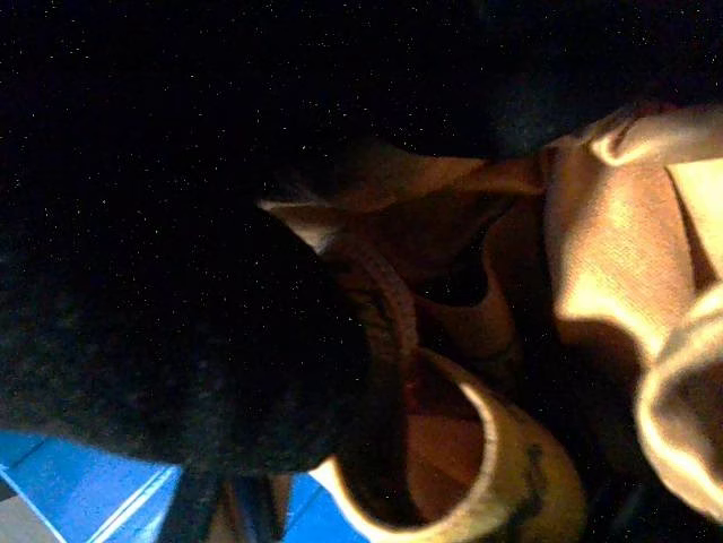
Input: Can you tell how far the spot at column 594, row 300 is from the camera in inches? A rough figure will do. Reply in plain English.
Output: About 3 in.
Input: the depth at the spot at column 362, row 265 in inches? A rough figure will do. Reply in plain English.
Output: The depth is 3 in.
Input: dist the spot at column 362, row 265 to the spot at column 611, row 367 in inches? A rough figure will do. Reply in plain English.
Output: Close to 2 in.
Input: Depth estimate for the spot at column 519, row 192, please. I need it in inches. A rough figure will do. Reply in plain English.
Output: About 3 in from the camera.
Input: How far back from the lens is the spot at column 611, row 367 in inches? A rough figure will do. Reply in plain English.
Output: That's 3 in.
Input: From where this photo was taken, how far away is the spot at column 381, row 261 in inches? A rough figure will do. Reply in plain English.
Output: The camera is 3 in from the spot at column 381, row 261.
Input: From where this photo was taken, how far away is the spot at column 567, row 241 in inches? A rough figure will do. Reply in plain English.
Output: That's 3 in.
